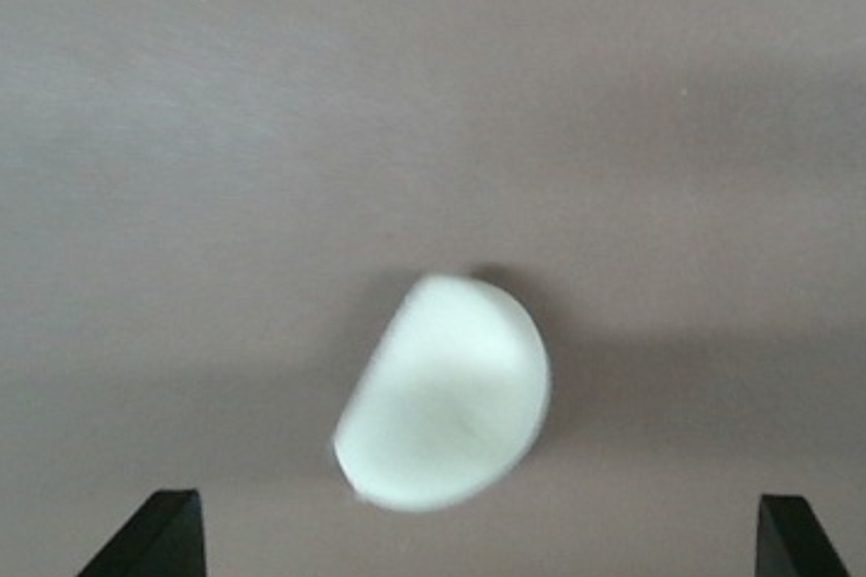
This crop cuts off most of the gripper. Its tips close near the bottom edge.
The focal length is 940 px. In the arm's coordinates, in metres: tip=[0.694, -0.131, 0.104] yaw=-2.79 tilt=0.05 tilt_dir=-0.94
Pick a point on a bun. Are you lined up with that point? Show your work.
Bun: pixel (445, 391)
Spot straight below the gripper: (506, 409)
Error right in the picture ≈ -0.016 m
Error up in the picture ≈ 0.005 m
Picture right, in the arm's axes = (cos(yaw), sin(yaw)) = (cos(-2.79), sin(-2.79)) = (-0.939, -0.344)
Picture up, in the arm's axes = (-sin(yaw), cos(yaw)) = (0.344, -0.939)
Move = error right × picture right + error up × picture up = -0.016 × (-0.939, -0.344) + 0.005 × (0.344, -0.939) = (0.017, 0.001) m
Target = tip + move = (0.694, -0.131) + (0.017, 0.001) = (0.711, -0.130) m
Distance to move = √(0.017² + 0.001²) = 0.017 m
Lined up (within 0.02 m)? 0.017 < 0.02, so yes
